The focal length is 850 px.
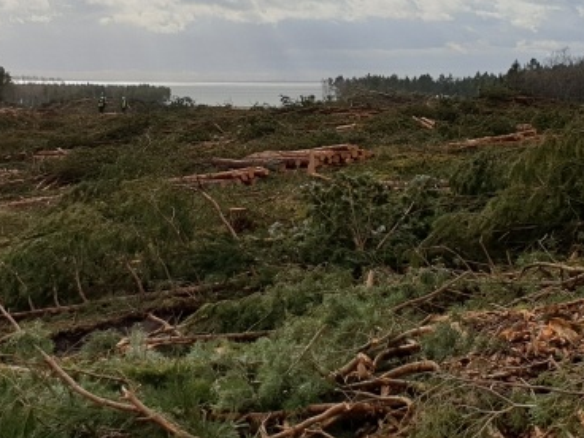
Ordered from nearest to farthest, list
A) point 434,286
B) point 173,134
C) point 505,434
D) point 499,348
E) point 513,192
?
1. point 505,434
2. point 499,348
3. point 434,286
4. point 513,192
5. point 173,134

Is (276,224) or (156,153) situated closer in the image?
(276,224)

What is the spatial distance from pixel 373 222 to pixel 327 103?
2071 cm

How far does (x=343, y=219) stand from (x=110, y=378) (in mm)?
4680

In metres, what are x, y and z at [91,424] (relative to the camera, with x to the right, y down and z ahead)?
(-1.06, 1.08, 4.47)

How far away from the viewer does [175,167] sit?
16439 mm

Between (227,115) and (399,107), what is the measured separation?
5895 mm

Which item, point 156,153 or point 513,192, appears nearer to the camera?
point 513,192

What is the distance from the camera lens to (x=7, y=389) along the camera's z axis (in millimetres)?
4761

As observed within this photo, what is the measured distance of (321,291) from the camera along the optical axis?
7391mm

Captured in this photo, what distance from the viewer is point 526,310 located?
17.1 ft

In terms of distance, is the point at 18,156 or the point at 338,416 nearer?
the point at 338,416

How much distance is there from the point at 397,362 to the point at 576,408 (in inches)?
63.5

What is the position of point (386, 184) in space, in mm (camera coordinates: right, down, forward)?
(1189, -443, 11062)

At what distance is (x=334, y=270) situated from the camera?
8.31 metres

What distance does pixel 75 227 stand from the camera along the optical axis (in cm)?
881

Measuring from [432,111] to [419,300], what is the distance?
18.1 m

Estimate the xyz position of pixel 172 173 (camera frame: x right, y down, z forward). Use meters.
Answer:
(-2.21, -0.83, 15.48)

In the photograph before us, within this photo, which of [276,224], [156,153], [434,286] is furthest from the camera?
[156,153]

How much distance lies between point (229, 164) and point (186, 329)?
10376mm

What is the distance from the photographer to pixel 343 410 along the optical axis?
451cm

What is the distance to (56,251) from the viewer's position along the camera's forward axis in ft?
28.5

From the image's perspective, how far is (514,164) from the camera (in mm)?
8742
